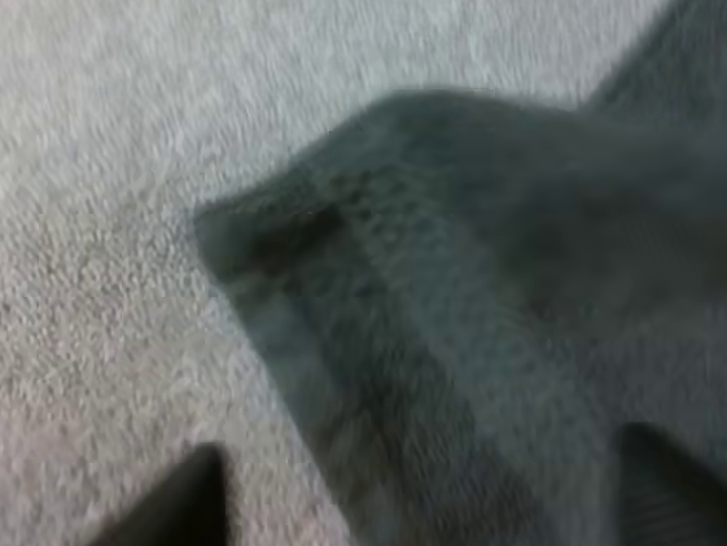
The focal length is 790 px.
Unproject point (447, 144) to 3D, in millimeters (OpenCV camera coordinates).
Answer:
(16, -24, 148)

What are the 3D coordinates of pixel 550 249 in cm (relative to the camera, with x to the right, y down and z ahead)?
(3.5, -0.4, 14.6)

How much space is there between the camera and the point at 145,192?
0.226 metres

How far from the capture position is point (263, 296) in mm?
139

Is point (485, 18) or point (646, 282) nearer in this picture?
point (646, 282)

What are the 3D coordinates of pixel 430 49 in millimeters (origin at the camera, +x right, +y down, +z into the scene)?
(20, -67, 240)

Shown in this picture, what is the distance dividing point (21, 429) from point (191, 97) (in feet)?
0.339

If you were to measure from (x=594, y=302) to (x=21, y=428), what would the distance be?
14.9 cm

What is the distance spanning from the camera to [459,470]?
12.9cm

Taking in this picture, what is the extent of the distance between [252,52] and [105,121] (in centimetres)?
4.7

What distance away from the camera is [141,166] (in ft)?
0.751

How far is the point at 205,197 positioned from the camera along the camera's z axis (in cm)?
22.6

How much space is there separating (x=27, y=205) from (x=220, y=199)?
5.3 centimetres

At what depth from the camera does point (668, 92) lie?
15.6 centimetres

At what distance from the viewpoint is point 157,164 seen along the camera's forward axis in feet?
0.752

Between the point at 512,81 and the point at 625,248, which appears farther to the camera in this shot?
the point at 512,81

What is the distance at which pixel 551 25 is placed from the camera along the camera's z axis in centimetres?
24.4

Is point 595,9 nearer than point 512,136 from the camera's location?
No

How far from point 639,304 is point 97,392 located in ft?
0.459

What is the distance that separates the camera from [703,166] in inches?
5.91

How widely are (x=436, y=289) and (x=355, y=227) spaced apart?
18 mm
